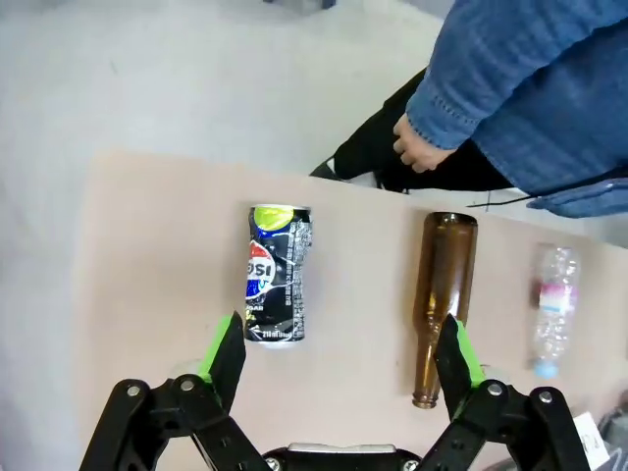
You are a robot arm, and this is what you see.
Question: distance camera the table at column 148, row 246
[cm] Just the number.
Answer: 28.9

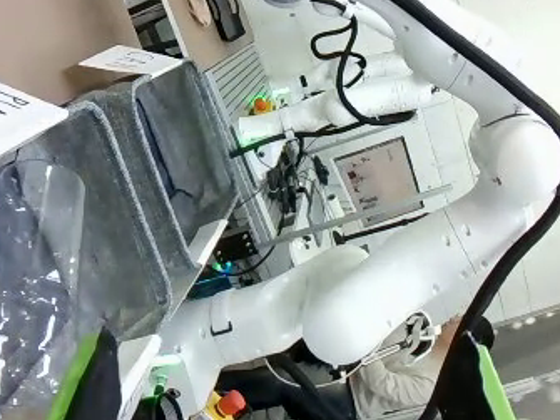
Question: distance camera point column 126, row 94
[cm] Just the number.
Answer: 60.0

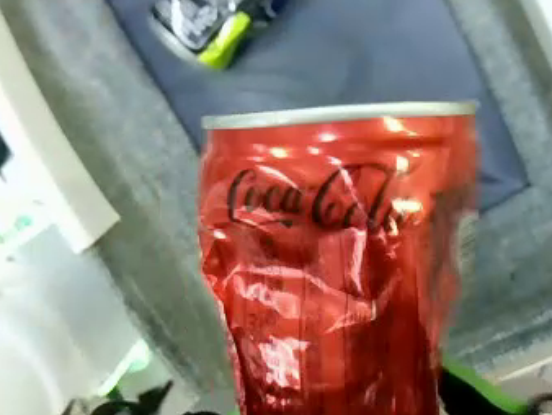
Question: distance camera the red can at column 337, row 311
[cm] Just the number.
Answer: 10.1

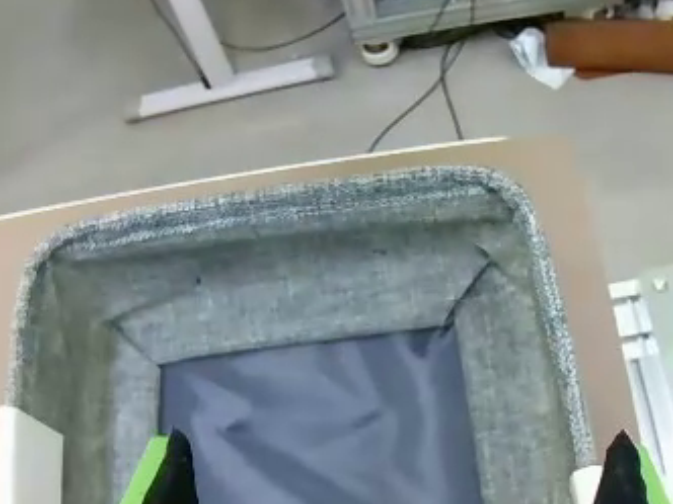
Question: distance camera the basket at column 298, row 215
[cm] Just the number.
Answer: 31.5

